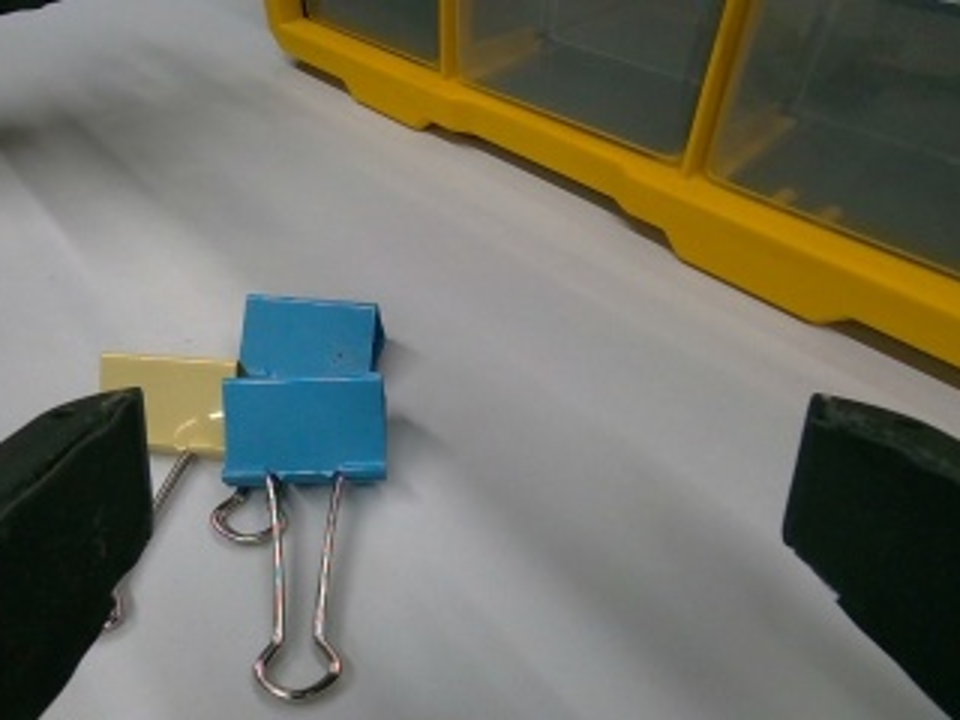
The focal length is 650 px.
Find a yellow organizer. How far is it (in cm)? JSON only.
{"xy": [805, 130], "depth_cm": 18.8}
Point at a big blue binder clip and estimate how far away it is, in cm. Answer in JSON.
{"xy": [307, 439], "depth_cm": 16.7}
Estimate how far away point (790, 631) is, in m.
0.14
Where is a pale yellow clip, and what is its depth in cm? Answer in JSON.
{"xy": [178, 382], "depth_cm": 18.2}
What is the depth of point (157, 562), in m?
0.16
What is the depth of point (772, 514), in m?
0.16
